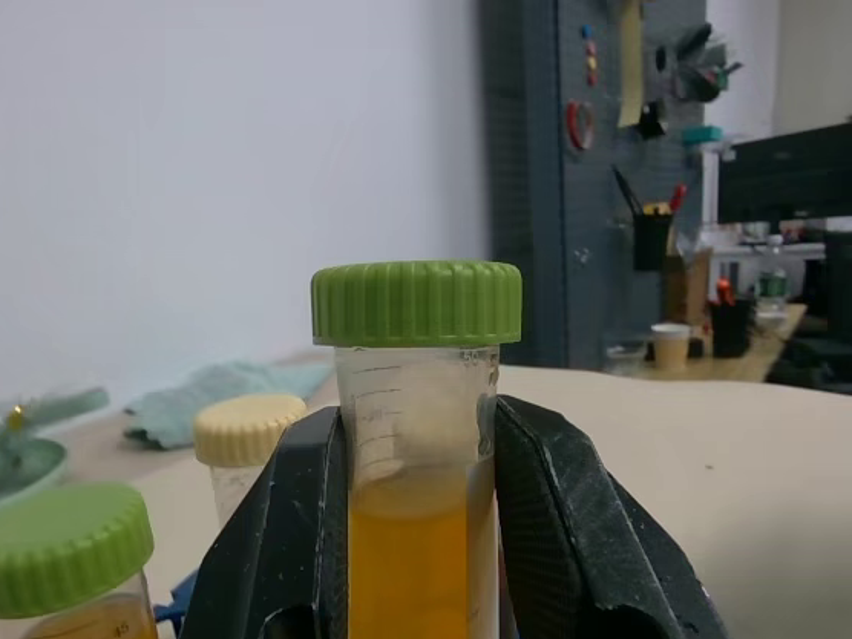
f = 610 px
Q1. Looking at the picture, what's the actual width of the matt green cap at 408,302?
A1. around 0.011 m

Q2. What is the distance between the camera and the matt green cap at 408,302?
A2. around 0.078 m

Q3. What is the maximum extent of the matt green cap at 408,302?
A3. around 0.030 m

